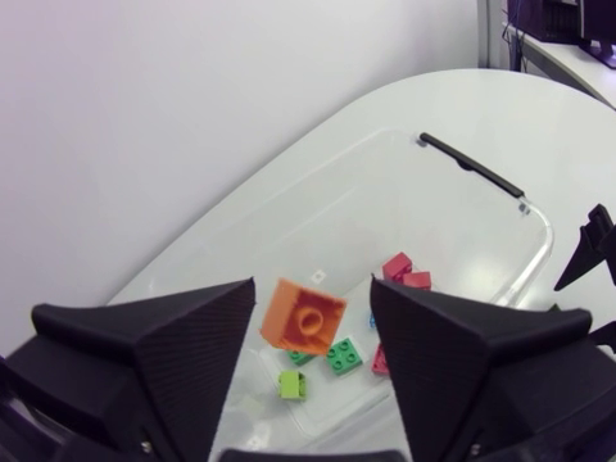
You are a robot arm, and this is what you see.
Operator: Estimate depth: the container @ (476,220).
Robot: Approx. 21.5 centimeters.
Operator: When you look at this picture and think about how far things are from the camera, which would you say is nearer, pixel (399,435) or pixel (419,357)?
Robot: Pixel (419,357).
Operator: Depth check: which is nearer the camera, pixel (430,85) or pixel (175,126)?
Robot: Pixel (175,126).
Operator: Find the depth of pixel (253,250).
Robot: Approx. 25.7 centimeters.
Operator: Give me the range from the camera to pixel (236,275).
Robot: Approx. 26.1 centimeters.
